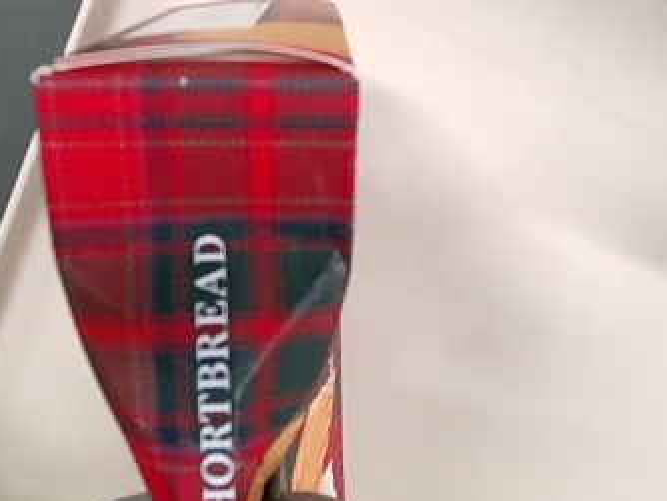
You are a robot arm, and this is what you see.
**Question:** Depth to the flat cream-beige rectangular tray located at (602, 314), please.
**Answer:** Around 28.4 cm.

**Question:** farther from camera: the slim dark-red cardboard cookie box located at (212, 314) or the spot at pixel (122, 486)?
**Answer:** The more distant is the spot at pixel (122, 486).

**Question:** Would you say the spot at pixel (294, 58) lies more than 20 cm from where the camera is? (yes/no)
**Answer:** No

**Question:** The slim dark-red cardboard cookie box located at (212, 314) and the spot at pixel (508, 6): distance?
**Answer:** I'd say 18.9 cm.

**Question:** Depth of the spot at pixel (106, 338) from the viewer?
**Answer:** The depth is 9.9 cm.

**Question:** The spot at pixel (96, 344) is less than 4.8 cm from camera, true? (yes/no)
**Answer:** No

